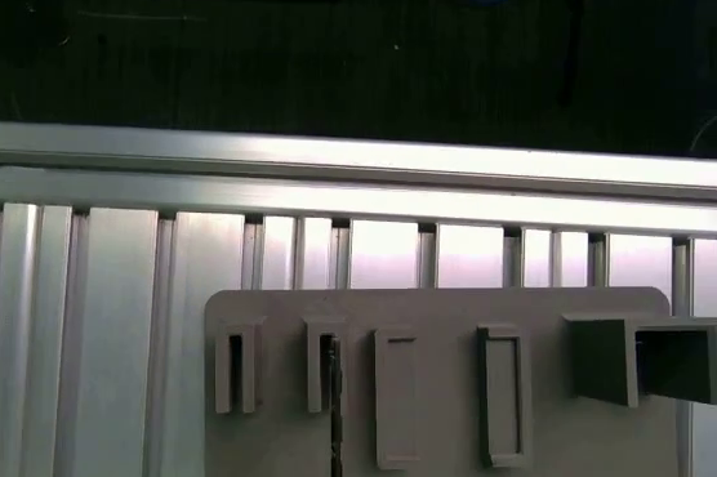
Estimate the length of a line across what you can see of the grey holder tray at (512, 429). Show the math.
Real size ≈ 20.8 cm
Edge pixels: (206, 445), (676, 445)
Apparent size = 676 − 206 = 470 px
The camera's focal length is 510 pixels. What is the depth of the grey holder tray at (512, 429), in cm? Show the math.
Depth = focal length × real size / apparent size = 510 × 20.8 / 470 = 22.6 cm
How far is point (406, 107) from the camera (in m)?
1.05
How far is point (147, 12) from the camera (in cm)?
104.1
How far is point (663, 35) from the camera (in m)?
1.08
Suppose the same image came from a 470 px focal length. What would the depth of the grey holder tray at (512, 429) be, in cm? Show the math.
Depth = focal length × real size / apparent size = 470 × 20.8 / 470 = 20.8 cm
